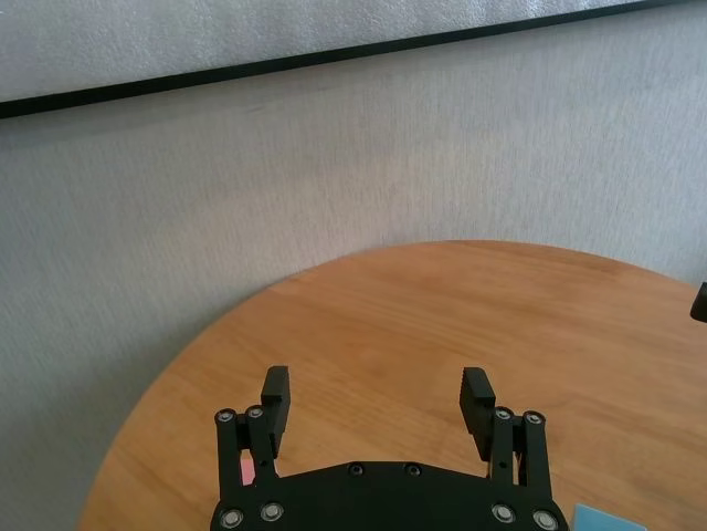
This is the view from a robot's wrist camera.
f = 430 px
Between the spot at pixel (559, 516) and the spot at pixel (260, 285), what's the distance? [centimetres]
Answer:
47.0 centimeters
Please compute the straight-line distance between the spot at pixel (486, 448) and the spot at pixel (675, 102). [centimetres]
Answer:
91.3 centimeters
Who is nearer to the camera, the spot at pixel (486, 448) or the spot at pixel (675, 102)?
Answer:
the spot at pixel (486, 448)
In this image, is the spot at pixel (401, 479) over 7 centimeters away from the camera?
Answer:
yes
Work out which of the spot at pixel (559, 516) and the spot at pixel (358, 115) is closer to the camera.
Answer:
the spot at pixel (559, 516)
